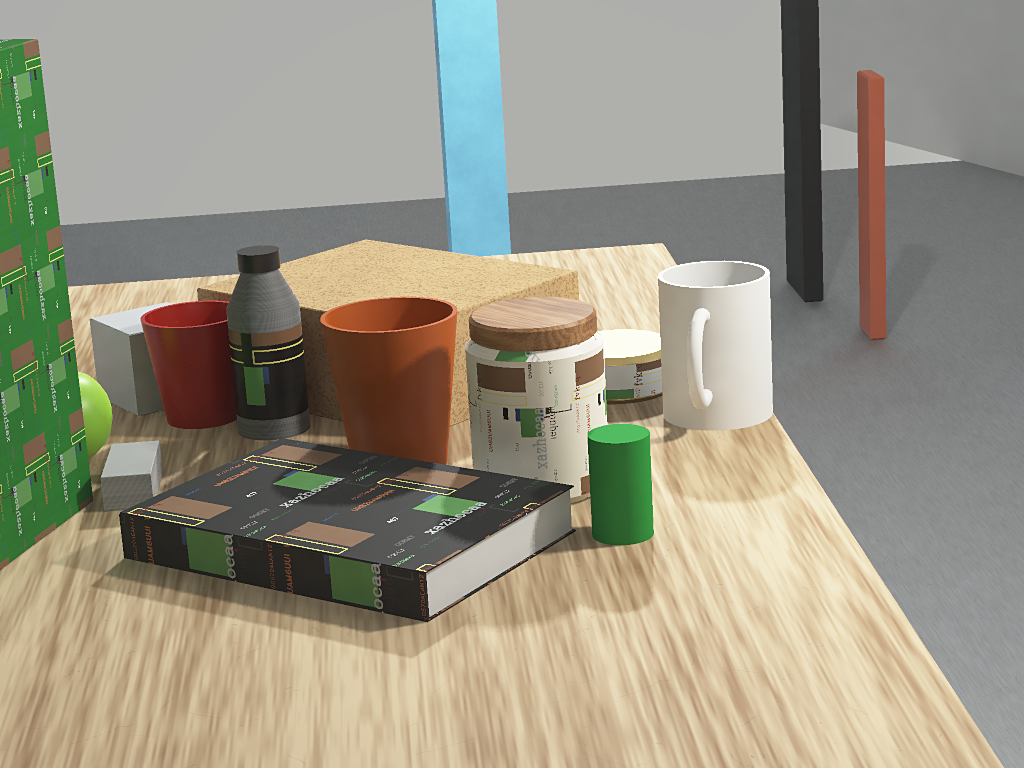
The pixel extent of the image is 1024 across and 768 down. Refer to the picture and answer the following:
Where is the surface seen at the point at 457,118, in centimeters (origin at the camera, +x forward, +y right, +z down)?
(303.9, -7.7, -37.5)

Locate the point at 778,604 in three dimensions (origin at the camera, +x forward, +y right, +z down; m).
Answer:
(1.191, 0.147, 0.122)

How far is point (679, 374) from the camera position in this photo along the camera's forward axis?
1492 millimetres

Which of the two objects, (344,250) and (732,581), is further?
(344,250)

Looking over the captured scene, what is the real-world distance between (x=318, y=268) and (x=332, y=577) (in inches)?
19.28

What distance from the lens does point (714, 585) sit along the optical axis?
1.223 meters

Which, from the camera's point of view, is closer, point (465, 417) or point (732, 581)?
point (732, 581)

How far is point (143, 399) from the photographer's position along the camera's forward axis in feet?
5.252

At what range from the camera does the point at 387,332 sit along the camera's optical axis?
1.388 meters

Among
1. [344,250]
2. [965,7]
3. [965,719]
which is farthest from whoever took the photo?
[965,7]

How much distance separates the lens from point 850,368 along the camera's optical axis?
4.219m

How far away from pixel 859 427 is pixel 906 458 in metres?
0.190

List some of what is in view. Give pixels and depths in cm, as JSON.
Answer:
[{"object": "jar", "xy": [535, 389], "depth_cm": 133.5}, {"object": "bottle", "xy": [266, 349], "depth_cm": 150.9}]

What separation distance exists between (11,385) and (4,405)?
0.014m

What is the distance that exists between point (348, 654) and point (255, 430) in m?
0.397

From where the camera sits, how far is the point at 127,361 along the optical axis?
159.6 cm

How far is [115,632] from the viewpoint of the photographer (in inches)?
47.52

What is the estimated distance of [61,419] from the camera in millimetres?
1378
